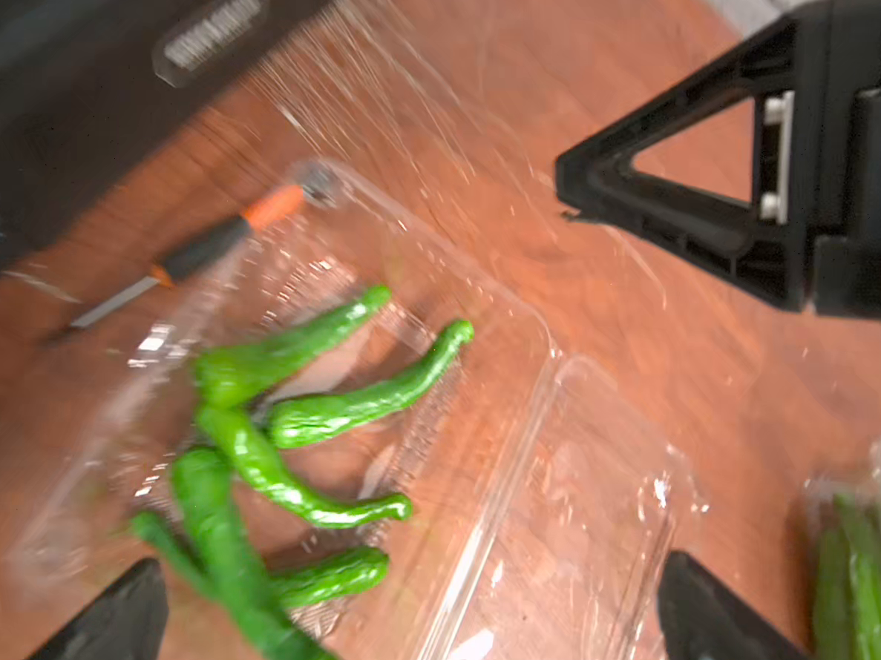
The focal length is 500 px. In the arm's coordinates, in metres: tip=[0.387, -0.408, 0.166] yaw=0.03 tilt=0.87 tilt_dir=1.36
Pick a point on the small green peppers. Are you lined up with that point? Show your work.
Small green peppers: pixel (247, 437)
Where the gripper would land if lowered straight down: (336, 519)
Error right in the picture ~ -0.040 m
Error up in the picture ~ 0.030 m
Picture right, in the arm's axes = (cos(yaw), sin(yaw)) = (cos(0.03), sin(0.03)) = (1.000, 0.030)
Picture up, in the arm's axes = (-sin(yaw), cos(yaw)) = (-0.030, 1.000)
Move = error right * picture right + error up * picture up = -0.040 * (1.000, 0.030) + 0.030 * (-0.030, 1.000) = (-0.041, 0.029) m
New position = tip + move = (0.387, -0.408) + (-0.041, 0.029) = (0.346, -0.379) m
Length of the move = sqrt((-0.041)**2 + 0.029**2) = 0.050 m
Lined up (within 0.02 m)? 0.050 >= 0.02, so no
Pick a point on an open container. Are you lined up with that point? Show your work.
Open container: pixel (534, 329)
Where the gripper would land if lowered straight down: (336, 519)
Error right in the picture ~ 0.105 m
Error up in the picture ~ 0.089 m
Picture right, in the arm's axes = (cos(yaw), sin(yaw)) = (cos(0.03), sin(0.03)) = (1.000, 0.030)
Picture up, in the arm's axes = (-sin(yaw), cos(yaw)) = (-0.030, 1.000)
Move = error right * picture right + error up * picture up = 0.105 * (1.000, 0.030) + 0.089 * (-0.030, 1.000) = (0.102, 0.092) m
New position = tip + move = (0.387, -0.408) + (0.102, 0.092) = (0.489, -0.316) m
Length of the move = sqrt(0.102**2 + 0.092**2) = 0.137 m
Lined up (within 0.02 m)? 0.137 >= 0.02, so no
